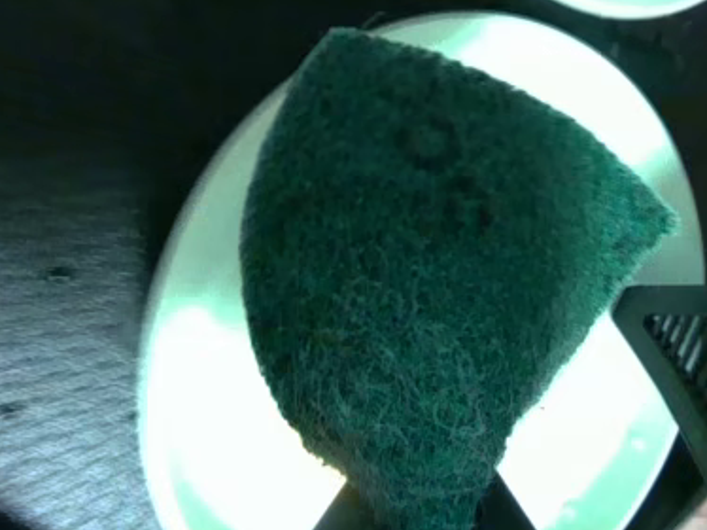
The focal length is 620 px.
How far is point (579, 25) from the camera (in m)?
0.196
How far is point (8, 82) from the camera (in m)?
0.124
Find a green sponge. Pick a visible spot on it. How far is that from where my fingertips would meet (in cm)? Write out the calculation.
Where the fingertips would meet: pixel (418, 493), depth ≈ 9.5 cm
Green sponge: pixel (454, 226), depth ≈ 7.7 cm
Ahead = object depth - fingertip depth = 7.7 - 9.5 = -1.8 cm
Right of the fingertips ≈ 0.5 cm
Down from the fingertips ≈ -4.0 cm
Total distance = √(ahead² + right² + down²) = √((-1.8)² + 0.5² + (-4.0)²) = 4.4 cm
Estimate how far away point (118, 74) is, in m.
0.134
